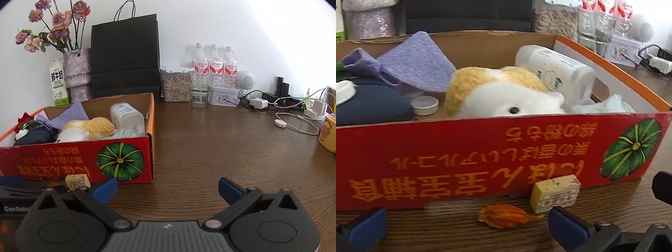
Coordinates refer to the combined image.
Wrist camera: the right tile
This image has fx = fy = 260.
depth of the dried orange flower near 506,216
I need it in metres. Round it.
0.15 m, roughly.
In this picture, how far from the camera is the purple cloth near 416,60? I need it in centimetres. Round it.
The camera is 29 cm from the purple cloth near 416,60.
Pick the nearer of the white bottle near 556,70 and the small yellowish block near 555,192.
Should be the small yellowish block.
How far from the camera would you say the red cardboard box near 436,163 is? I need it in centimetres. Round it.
The camera is 14 cm from the red cardboard box near 436,163.
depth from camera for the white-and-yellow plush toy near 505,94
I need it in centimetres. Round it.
17 cm or so.
